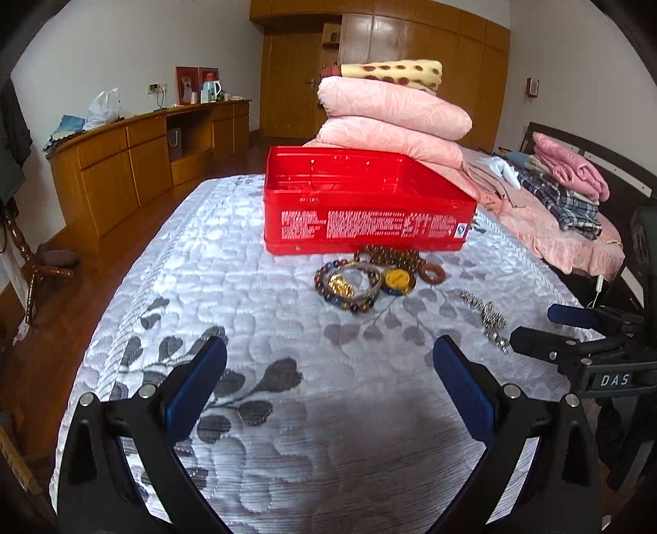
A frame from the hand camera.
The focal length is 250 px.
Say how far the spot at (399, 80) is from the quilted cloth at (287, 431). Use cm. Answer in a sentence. The quilted cloth at (287, 431) lies at a distance from the spot at (399, 80) of about 116.4 cm.
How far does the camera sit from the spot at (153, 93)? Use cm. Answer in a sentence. From where the picture was taken, the spot at (153, 93) is about 134.8 cm away.
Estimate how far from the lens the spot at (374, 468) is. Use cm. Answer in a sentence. From the lens, the spot at (374, 468) is about 10.5 cm away.
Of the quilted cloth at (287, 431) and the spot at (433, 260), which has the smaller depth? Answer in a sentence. Looking at the quilted cloth at (287, 431) and the spot at (433, 260), what sits nearer the lens is the quilted cloth at (287, 431).
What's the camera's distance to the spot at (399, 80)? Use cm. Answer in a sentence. The spot at (399, 80) is at a depth of 81.0 cm.
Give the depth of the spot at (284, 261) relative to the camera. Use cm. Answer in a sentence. The range from the camera to the spot at (284, 261) is 24.7 cm.
